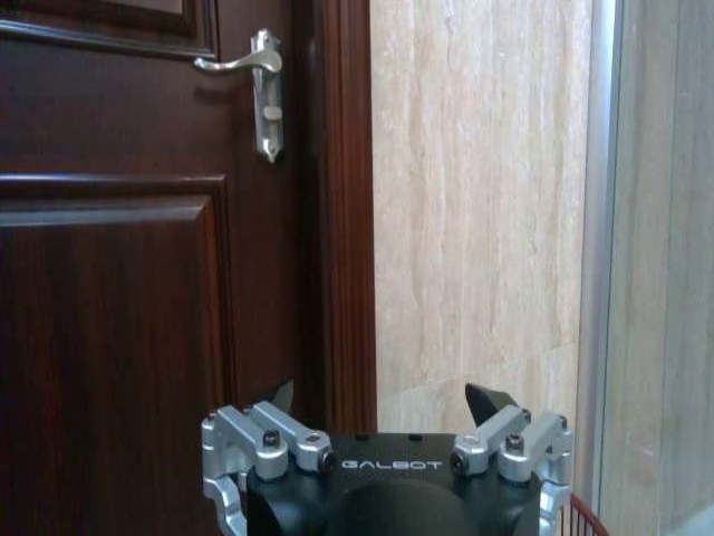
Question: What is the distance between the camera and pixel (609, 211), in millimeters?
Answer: 713 mm.

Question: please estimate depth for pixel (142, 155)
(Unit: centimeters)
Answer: 51.0 cm.

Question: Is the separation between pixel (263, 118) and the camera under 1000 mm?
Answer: Yes.

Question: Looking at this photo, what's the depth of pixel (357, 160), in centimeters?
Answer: 51.4 cm.

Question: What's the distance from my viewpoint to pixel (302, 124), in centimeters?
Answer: 55.9 cm.

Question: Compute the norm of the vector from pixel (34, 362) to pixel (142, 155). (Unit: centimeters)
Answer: 25.1 cm.

